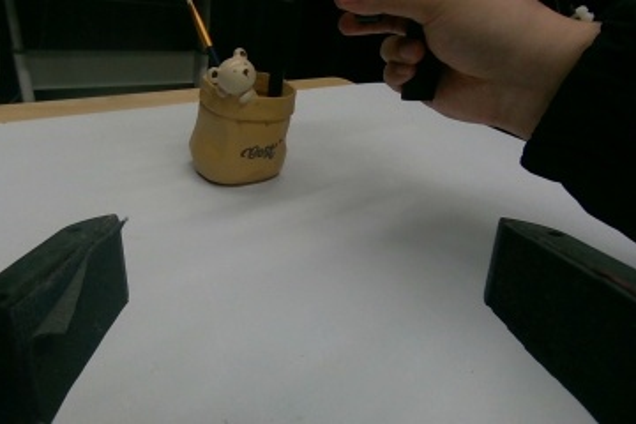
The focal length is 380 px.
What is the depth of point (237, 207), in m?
0.30
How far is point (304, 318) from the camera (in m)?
0.22
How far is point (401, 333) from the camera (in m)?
0.22
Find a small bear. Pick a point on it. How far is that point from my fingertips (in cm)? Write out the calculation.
Where the fingertips would meet: pixel (301, 237), depth ≈ 11.4 cm
Small bear: pixel (234, 76), depth ≈ 26.5 cm
Forward = object depth − fingertip depth = 26.5 − 11.4 = 15.1 cm
Right of the fingertips ≈ -3.4 cm
Down from the fingertips ≈ -10.2 cm
Total distance = √(forward² + right² + down²) = √(15.1² + (-3.4)² + (-10.2)²) = 18.5 cm
